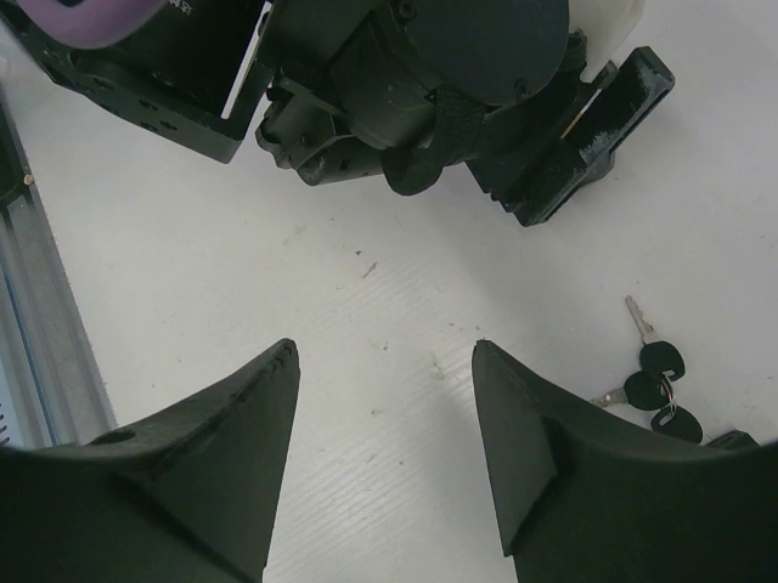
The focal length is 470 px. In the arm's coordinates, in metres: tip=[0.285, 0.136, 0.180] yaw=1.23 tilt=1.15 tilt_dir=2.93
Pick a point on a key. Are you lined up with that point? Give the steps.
Key: pixel (647, 394)
Spot straight below the gripper: (457, 383)
Error right in the picture ≈ 0.108 m
Error up in the picture ≈ -0.008 m
Picture right, in the arm's axes = (cos(yaw), sin(yaw)) = (cos(1.23), sin(1.23)) = (0.334, 0.942)
Picture up, in the arm's axes = (-sin(yaw), cos(yaw)) = (-0.942, 0.334)
Move = error right × picture right + error up × picture up = 0.108 × (0.334, 0.942) + (-0.008) × (-0.942, 0.334) = (0.044, 0.099) m
New position = tip + move = (0.285, 0.136) + (0.044, 0.099) = (0.329, 0.235) m
Length of the move = √(0.044² + 0.099²) = 0.108 m
Lined up (within 0.02 m)? 0.108 ≥ 0.02, so no
